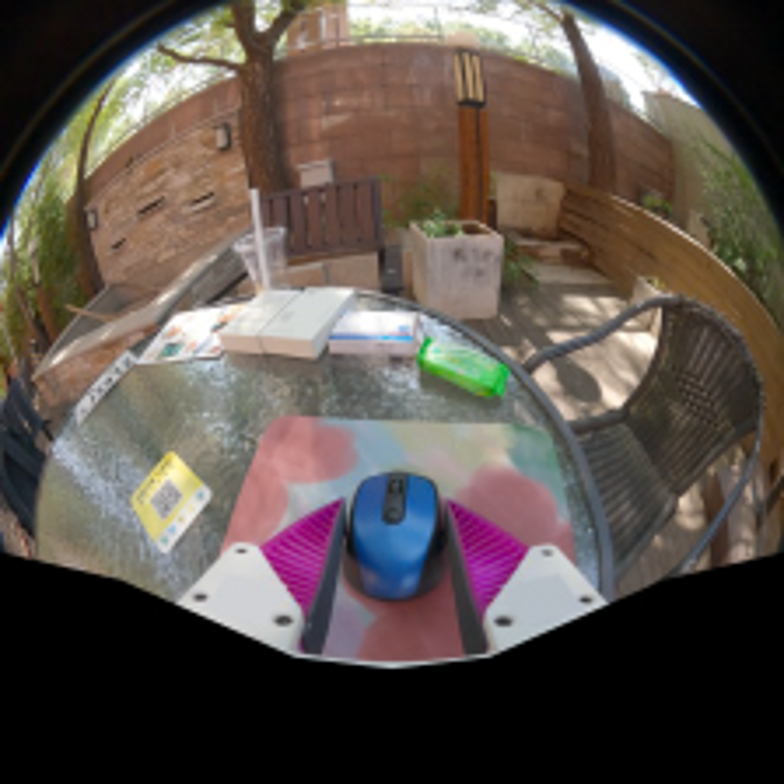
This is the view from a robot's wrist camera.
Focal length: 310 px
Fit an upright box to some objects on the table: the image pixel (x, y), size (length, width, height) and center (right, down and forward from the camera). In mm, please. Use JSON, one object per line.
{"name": "green plastic package", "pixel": [460, 365], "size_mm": [91, 40, 20], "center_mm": [70, -21, 294]}

